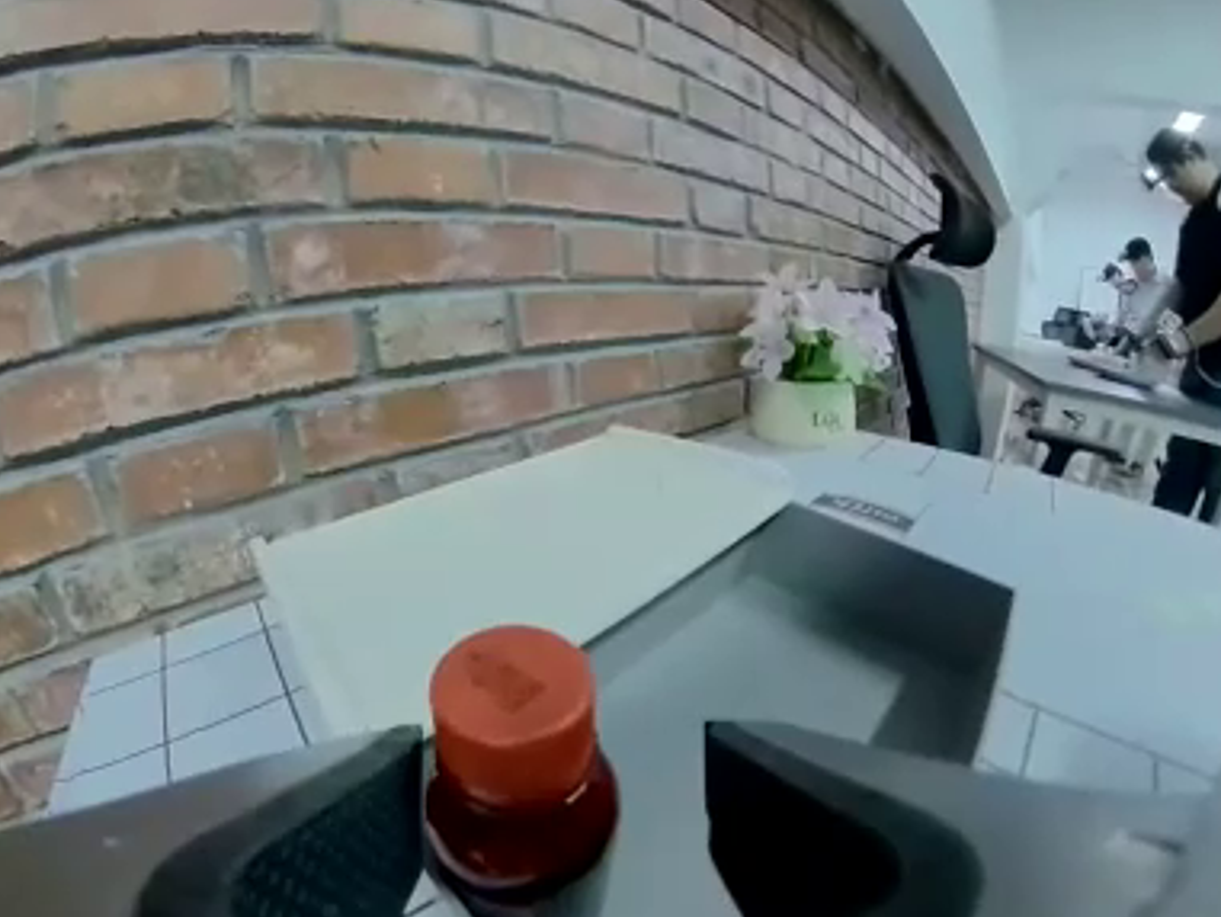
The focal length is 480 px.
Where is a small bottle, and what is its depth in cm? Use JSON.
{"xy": [520, 803], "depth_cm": 7.6}
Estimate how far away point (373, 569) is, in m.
0.186
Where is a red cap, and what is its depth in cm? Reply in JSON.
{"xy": [511, 690], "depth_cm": 7.9}
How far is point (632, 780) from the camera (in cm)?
16.9
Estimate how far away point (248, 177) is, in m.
0.237
